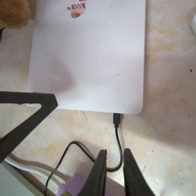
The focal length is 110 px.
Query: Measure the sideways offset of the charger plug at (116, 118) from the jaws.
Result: 0.4 cm to the right.
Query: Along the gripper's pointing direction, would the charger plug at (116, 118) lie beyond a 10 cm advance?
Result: Nope.
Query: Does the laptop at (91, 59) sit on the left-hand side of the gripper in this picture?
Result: Yep.
